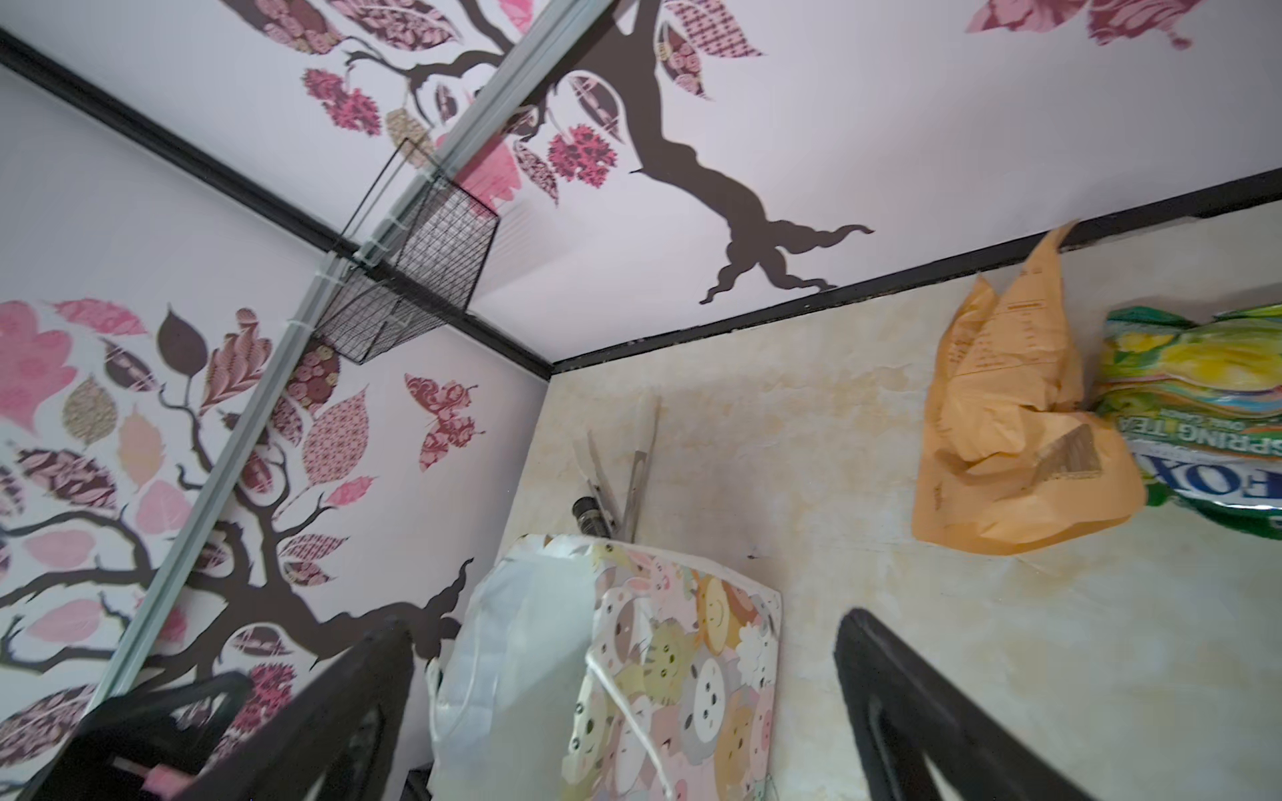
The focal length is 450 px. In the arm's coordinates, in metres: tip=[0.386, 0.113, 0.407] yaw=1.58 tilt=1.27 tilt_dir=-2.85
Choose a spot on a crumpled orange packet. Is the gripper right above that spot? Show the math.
Crumpled orange packet: at (999, 429)
Spot straight below the gripper: (990, 734)
Gap right in the image ~ 0.095 m
Gap up in the image ~ 0.167 m
Image right, in the arm's axes = (cos(yaw), sin(yaw)) = (cos(1.58), sin(1.58)) = (-0.009, 1.000)
Image up, in the arm's axes = (-sin(yaw), cos(yaw)) = (-1.000, -0.009)
Move = gap right * image right + gap up * image up = 0.095 * (-0.009, 1.000) + 0.167 * (-1.000, -0.009) = (-0.168, 0.093) m
Target = tip + move = (0.386, 0.113) + (-0.168, 0.093) = (0.218, 0.206) m
Length of the move = sqrt((-0.168)**2 + 0.093**2) = 0.192 m
Lined up (within 0.02 m)? 0.192 >= 0.02, so no
